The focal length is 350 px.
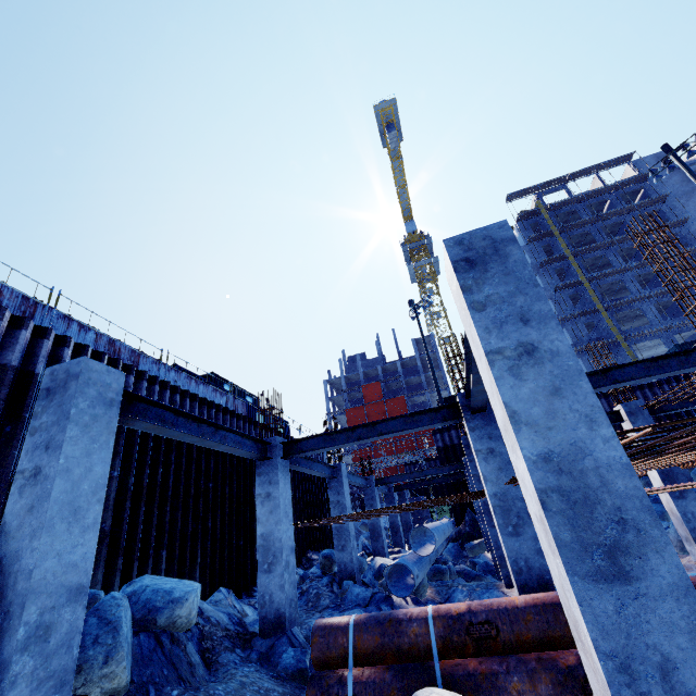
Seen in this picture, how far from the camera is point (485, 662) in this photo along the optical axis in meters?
4.77

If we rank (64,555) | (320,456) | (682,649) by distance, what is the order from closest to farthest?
1. (682,649)
2. (64,555)
3. (320,456)

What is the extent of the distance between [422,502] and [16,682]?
6697 mm

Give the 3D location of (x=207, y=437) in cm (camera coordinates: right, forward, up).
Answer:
(-263, 649, -167)

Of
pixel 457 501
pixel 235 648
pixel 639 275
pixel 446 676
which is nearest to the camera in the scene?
pixel 446 676

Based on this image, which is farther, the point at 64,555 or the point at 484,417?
the point at 484,417

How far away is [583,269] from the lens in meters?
42.3

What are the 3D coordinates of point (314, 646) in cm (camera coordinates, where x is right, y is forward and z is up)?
(-53, 554, -475)

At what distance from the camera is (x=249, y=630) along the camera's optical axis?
7.20 metres

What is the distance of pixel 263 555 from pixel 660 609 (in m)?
7.26

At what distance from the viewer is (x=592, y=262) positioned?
44.5 m

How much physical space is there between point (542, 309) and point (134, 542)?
11.2 m

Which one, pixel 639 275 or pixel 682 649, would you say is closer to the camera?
pixel 682 649

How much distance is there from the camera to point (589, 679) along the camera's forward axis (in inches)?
89.0

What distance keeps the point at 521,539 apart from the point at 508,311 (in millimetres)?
5372

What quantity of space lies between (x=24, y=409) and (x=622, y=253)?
5670 centimetres

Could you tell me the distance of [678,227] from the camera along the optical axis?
4078cm

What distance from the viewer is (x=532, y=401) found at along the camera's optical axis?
2.55 meters

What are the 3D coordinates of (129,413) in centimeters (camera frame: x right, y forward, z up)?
(-314, 501, -95)

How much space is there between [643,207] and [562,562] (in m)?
56.9

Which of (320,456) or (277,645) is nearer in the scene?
(277,645)

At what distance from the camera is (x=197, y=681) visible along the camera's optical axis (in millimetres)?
5148

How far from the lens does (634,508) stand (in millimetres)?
2133
